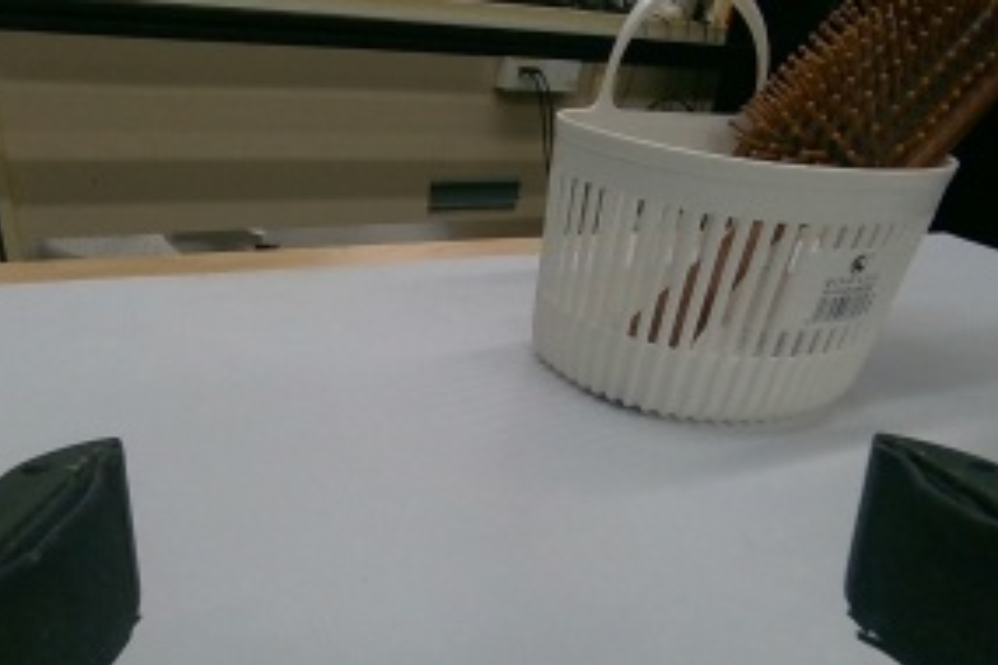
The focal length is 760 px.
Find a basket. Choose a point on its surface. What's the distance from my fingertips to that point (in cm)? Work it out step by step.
Where the fingertips would meet: pixel (475, 471), depth ≈ 11.4 cm
Basket: pixel (726, 260), depth ≈ 26.4 cm
Ahead = object depth − fingertip depth = 26.4 − 11.4 = 15.0 cm
Right of the fingertips ≈ 10.0 cm
Down from the fingertips ≈ -6.3 cm
Straight-line distance = √(ahead² + right² + down²) = √(15.0² + 10.0² + (-6.3)²) = 19.1 cm
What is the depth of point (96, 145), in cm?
127.2
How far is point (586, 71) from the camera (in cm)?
153.6
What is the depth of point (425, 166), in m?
1.533
